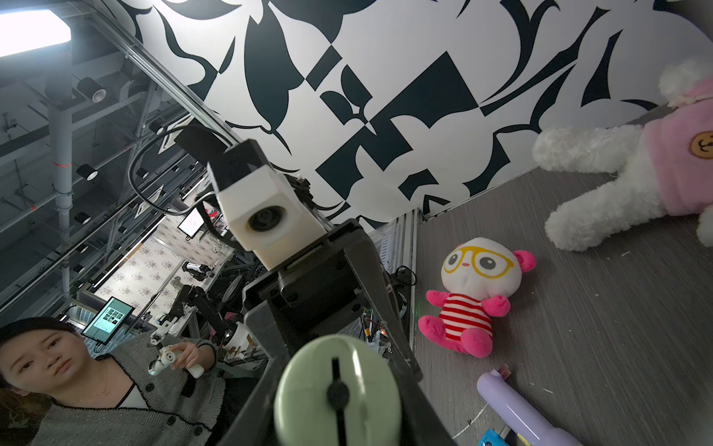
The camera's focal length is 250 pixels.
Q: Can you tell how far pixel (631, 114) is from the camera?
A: It's roughly 492 mm from the lens.
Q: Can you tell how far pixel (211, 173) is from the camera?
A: It's roughly 127 mm from the lens.
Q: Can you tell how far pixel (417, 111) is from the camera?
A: It's roughly 588 mm from the lens.
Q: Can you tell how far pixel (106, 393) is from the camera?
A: It's roughly 728 mm from the lens.
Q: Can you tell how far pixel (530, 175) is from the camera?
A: It's roughly 533 mm from the lens.
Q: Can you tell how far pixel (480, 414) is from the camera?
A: It's roughly 355 mm from the lens.
